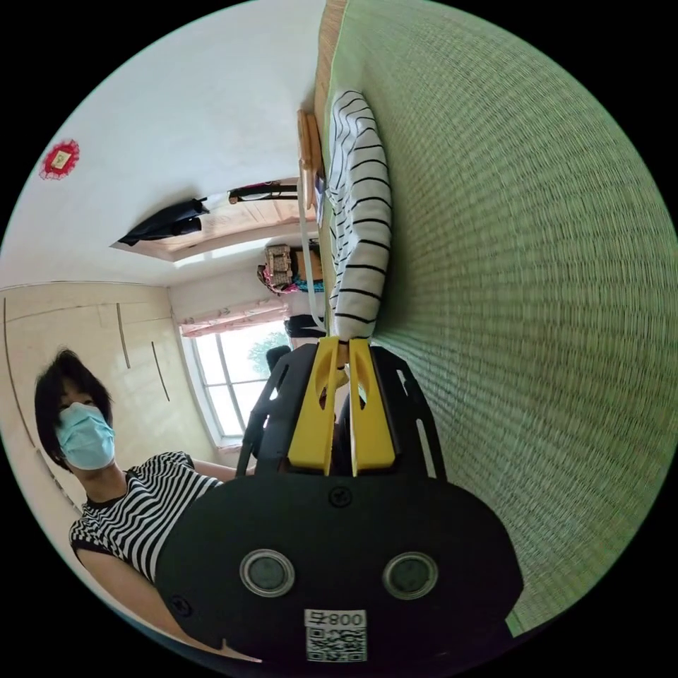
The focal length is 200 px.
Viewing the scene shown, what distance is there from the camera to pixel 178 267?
219.7 cm

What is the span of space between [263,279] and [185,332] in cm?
205.2

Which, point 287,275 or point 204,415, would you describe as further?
point 204,415

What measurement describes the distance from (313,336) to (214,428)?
3.23 m

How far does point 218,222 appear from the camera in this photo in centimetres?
152.7

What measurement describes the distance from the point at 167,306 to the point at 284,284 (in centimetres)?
263.0

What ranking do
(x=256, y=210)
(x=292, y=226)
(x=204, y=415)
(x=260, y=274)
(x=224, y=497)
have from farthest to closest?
(x=204, y=415)
(x=260, y=274)
(x=292, y=226)
(x=256, y=210)
(x=224, y=497)

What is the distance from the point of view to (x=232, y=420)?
395.4 cm

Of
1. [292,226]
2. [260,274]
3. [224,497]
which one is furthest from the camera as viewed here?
[260,274]

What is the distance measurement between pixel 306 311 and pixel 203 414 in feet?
10.49

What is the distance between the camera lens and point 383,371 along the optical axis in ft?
0.31

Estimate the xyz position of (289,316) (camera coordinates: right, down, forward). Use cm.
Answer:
(-90.1, -48.9, 331.5)

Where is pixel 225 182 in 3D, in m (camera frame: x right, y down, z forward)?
(-0.790, -1.100, 0.927)

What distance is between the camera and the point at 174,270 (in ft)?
7.40

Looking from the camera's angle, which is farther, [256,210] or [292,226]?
[292,226]

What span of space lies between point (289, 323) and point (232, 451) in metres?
3.22

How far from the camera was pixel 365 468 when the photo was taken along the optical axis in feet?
0.20

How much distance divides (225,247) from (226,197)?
1.05 metres

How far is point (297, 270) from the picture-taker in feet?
8.37

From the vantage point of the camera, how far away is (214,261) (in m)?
2.50

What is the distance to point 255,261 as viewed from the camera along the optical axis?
2873mm

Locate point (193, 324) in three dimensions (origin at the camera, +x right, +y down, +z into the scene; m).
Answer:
(-2.795, -0.390, 3.098)

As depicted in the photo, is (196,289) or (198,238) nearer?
(198,238)
